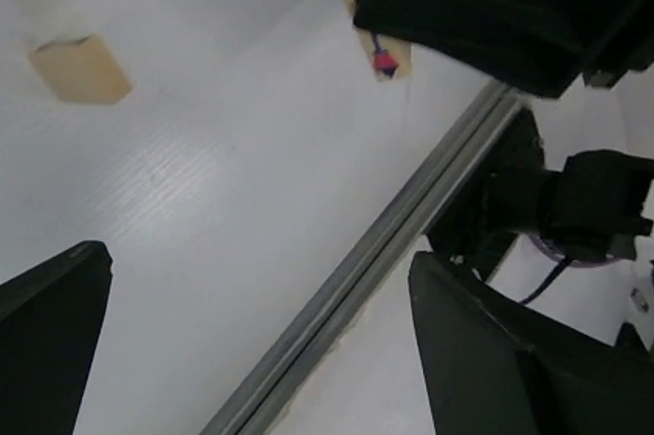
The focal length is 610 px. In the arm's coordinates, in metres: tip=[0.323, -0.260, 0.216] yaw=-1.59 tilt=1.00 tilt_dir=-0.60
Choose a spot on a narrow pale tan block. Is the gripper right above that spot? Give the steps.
Narrow pale tan block: at (79, 70)
Where the gripper would land: (3, 191)
Gap right in the image: about 0.019 m
Gap up in the image: about 0.056 m
Image right, in the arm's axes = (cos(yaw), sin(yaw)) = (cos(-1.59), sin(-1.59)) = (-0.019, -1.000)
Image up, in the arm's axes = (-sin(yaw), cos(yaw)) = (1.000, -0.019)
Move = gap right * image right + gap up * image up = 0.019 * (-0.019, -1.000) + 0.056 * (1.000, -0.019) = (0.056, -0.020) m
New position = tip + move = (0.323, -0.260) + (0.056, -0.020) = (0.379, -0.280) m
Distance to move = sqrt(0.056^2 + (-0.020)^2) = 0.059 m
Lined up (within 0.02 m)? 0.059 >= 0.02, so no
